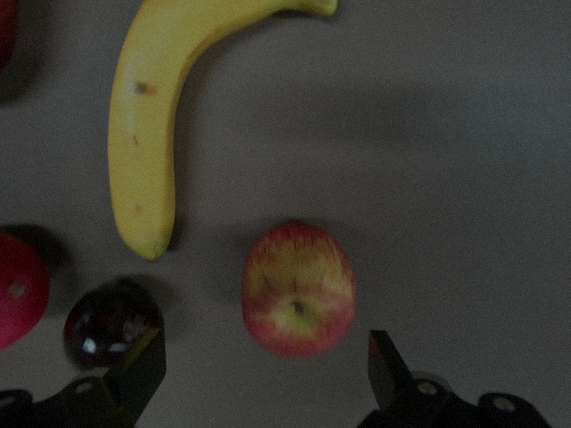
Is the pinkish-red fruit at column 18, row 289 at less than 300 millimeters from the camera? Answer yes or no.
Yes
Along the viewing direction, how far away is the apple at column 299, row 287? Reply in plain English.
Close to 181 millimeters.
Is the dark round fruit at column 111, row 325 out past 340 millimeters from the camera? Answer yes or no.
No
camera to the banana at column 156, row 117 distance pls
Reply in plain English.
Close to 177 millimeters.
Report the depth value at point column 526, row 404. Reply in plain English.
I'd say 96 millimeters.
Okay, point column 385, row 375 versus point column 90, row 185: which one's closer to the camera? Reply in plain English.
Point column 385, row 375 is closer.
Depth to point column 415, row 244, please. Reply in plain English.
Maybe 243 millimeters.
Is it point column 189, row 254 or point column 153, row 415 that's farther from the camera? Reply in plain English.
Point column 153, row 415, by depth.
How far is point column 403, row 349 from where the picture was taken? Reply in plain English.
Estimated at 272 millimeters.
